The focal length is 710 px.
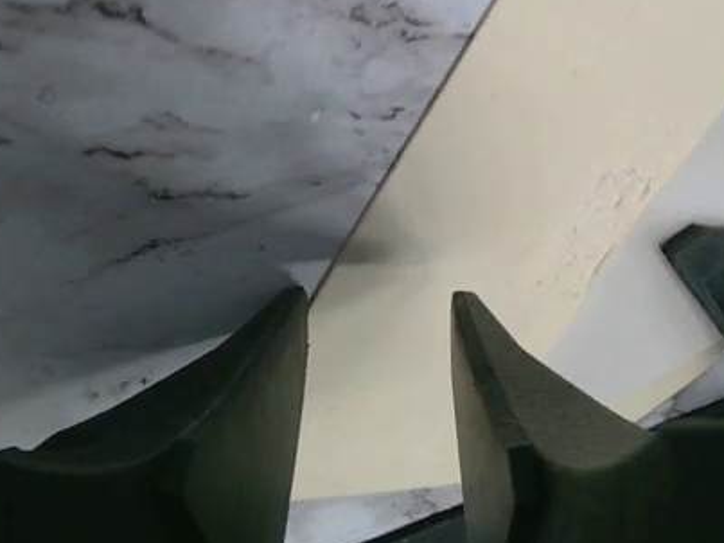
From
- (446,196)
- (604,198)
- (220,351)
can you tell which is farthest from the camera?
(604,198)

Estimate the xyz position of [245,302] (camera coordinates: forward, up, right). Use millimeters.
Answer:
(146, -6, -24)

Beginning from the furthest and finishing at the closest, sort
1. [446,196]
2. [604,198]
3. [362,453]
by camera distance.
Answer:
1. [362,453]
2. [604,198]
3. [446,196]

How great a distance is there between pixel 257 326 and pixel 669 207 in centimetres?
13.1

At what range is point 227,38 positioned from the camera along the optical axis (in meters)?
0.105

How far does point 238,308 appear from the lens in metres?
0.146

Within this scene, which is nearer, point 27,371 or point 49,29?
point 49,29

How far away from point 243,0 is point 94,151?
32 mm

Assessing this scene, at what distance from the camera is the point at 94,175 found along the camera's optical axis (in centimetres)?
10.9

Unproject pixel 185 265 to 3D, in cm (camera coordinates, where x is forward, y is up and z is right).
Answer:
(13.1, 0.1, -3.2)

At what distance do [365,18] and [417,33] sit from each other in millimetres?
12

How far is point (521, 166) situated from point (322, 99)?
0.186 feet

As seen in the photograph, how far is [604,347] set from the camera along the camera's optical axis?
0.236 m

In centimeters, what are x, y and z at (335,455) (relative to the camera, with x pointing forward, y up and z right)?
(20.2, -5.1, -0.7)

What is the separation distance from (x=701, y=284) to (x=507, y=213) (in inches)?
2.68

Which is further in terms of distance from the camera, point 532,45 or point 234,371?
point 532,45

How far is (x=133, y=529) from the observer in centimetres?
5.9

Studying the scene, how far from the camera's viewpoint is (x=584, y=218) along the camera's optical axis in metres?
0.180

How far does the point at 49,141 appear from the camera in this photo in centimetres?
10.2

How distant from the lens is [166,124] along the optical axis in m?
0.110

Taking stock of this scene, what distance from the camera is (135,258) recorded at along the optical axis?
124 mm

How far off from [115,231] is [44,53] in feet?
0.110

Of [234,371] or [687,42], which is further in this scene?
[687,42]
